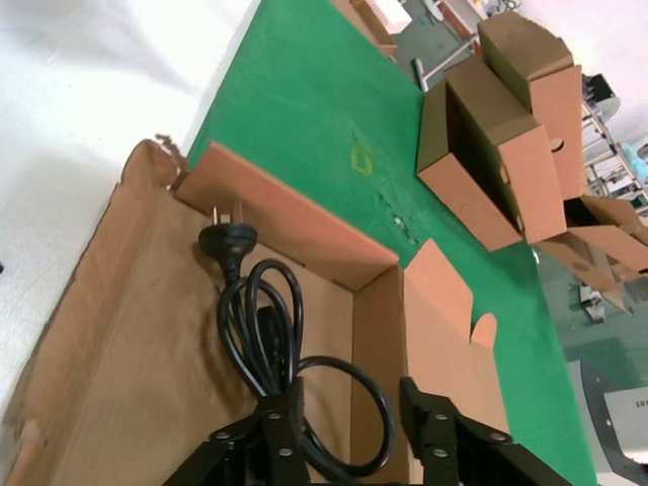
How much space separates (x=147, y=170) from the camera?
23.1 cm

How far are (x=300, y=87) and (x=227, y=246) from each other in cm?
26.7

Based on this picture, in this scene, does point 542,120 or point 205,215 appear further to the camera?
point 542,120

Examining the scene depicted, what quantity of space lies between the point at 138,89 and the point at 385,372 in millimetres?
284

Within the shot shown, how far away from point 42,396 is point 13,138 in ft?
0.530

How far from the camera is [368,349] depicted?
313 millimetres

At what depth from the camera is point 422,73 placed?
3.320m

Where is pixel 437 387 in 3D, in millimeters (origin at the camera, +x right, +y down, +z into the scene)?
(91, 115, 320)

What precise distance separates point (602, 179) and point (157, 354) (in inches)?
224.96

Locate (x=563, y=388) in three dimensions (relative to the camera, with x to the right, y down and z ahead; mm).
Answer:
(327, 197, 540)

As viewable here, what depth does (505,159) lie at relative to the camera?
455mm

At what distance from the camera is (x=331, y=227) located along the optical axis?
0.294 meters

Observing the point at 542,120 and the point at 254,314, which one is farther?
the point at 542,120

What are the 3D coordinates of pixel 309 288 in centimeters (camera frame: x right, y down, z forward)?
(-1.4, 3.4, 31.9)

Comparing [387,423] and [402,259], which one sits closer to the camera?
[387,423]

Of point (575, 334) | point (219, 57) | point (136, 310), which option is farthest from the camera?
point (575, 334)

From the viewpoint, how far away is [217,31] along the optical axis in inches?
15.87

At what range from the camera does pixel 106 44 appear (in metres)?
0.303

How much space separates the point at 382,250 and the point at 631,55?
4.961 metres

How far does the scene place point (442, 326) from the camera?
0.382 m

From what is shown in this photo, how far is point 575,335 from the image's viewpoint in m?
2.951

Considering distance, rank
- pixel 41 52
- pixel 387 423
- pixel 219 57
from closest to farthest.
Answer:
pixel 387 423
pixel 41 52
pixel 219 57

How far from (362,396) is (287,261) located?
11.7 centimetres
